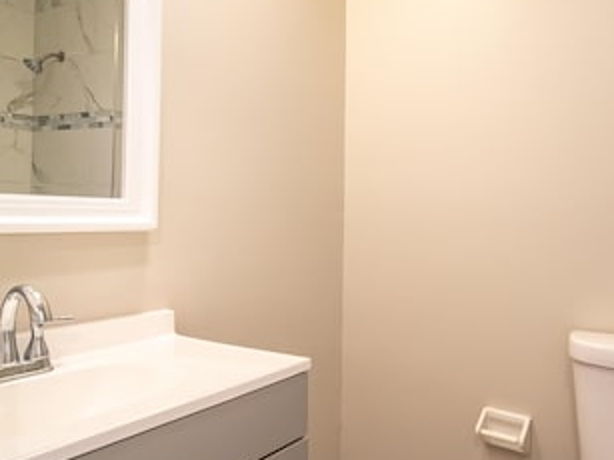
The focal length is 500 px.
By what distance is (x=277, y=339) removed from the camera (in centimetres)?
168

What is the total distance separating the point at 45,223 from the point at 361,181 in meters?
1.02

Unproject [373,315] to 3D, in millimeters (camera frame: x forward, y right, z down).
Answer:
(1848, 261, 315)

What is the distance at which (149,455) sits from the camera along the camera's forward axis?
2.78 ft

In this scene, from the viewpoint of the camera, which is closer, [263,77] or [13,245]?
[13,245]

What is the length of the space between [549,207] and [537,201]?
4 centimetres

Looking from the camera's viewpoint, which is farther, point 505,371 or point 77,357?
point 505,371

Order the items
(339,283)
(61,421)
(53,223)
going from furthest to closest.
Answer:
(339,283) → (53,223) → (61,421)

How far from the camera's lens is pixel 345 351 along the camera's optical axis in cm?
193

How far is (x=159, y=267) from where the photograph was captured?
1384mm

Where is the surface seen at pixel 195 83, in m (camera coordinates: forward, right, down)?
(1.45, -0.28, -0.40)

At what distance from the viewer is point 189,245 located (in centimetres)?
145

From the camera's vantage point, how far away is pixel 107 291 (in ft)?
4.26

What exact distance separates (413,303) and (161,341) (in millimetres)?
831

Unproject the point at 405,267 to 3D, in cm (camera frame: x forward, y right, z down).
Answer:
(176, 36, 13)

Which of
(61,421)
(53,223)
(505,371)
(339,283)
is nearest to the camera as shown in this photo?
(61,421)

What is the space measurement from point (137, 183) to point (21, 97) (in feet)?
0.92

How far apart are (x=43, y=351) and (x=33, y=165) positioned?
40cm

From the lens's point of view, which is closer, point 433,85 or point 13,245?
point 13,245

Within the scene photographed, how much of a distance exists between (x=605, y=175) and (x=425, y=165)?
595 mm

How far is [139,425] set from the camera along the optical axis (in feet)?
2.72

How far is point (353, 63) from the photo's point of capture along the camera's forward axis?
189 centimetres

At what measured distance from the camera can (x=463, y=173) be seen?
1.60 m
